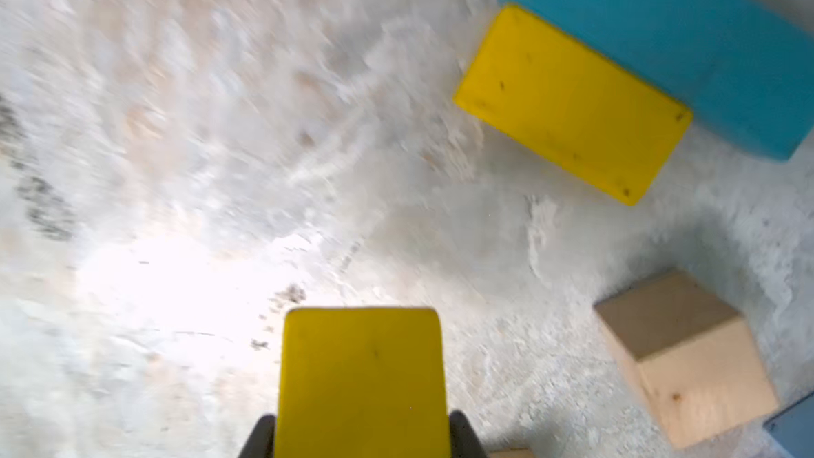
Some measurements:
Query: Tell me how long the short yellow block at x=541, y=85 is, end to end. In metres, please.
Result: 0.060 metres
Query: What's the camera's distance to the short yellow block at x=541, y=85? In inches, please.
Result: 5.0 inches
